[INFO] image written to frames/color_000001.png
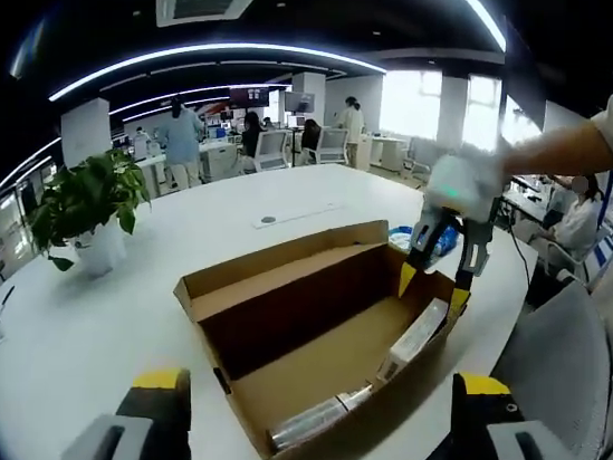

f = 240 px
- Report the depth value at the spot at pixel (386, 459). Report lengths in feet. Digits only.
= 0.5
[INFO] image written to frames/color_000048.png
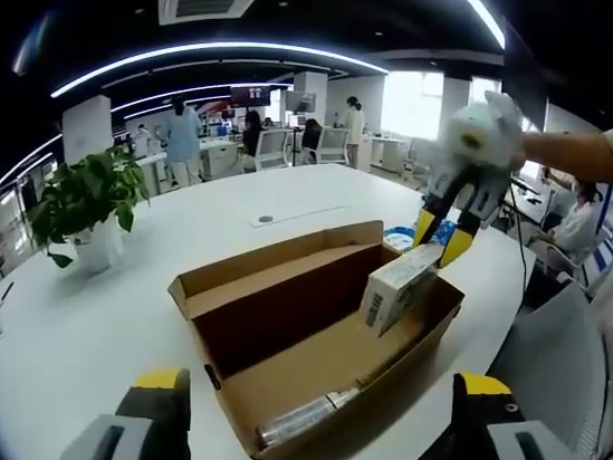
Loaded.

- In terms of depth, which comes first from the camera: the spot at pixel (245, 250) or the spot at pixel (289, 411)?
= spot at pixel (289, 411)
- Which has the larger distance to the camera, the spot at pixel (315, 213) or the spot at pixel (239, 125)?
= spot at pixel (239, 125)
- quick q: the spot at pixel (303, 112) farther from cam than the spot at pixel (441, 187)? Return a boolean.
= True
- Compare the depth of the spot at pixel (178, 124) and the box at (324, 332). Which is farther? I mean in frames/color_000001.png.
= spot at pixel (178, 124)
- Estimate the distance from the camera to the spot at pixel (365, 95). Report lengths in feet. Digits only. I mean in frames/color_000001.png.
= 16.7
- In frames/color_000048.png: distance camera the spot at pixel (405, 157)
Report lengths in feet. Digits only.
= 14.1
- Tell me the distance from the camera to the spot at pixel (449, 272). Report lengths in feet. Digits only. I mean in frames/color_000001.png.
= 1.4
